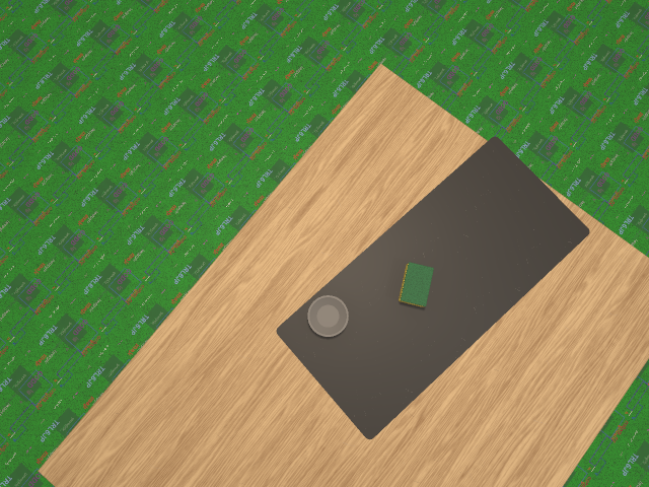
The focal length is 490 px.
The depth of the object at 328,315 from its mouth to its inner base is 17 mm.
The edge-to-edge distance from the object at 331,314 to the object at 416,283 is 114 mm.
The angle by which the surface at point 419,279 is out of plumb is 90°.
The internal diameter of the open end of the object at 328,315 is 79 mm.
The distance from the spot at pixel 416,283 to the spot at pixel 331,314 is 194 mm.
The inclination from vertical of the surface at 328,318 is 90°.
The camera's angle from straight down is 10°.
